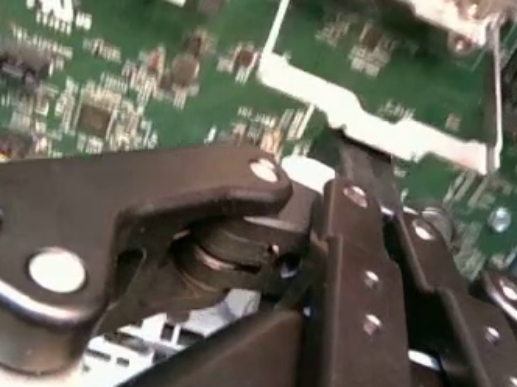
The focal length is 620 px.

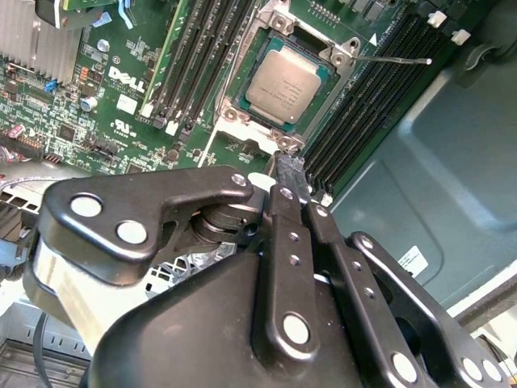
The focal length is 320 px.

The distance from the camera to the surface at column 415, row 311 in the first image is 106 millimetres.
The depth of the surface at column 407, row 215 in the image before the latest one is 129 millimetres.
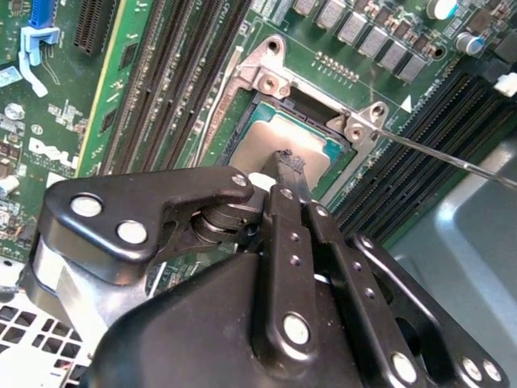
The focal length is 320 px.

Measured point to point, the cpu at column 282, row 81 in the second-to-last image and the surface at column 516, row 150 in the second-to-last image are 140 millimetres apart.
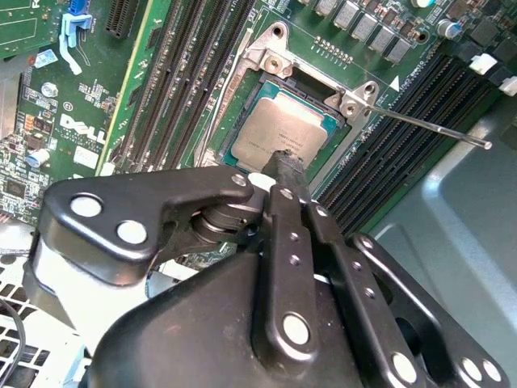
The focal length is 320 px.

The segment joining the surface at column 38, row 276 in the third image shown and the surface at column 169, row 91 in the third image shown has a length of 94 millimetres.
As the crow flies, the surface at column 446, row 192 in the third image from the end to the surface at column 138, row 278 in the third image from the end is 170 millimetres.
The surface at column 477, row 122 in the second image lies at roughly 179 millimetres from the camera.
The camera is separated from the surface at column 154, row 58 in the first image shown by 201 millimetres.
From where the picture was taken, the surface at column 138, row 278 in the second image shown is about 70 millimetres away.
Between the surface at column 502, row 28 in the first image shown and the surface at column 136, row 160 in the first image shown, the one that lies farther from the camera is the surface at column 502, row 28 in the first image shown.
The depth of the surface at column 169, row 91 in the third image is 140 millimetres.
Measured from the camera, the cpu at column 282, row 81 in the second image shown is 221 millimetres away.
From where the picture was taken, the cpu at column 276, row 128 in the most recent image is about 170 millimetres away.
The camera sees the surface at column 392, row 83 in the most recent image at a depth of 164 millimetres.
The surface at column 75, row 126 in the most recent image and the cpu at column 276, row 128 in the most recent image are 114 millimetres apart.
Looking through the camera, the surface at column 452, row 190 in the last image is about 177 millimetres away.
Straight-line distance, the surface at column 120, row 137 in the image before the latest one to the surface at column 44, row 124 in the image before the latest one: 38 millimetres.
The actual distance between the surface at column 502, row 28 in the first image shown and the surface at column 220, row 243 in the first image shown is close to 127 millimetres.
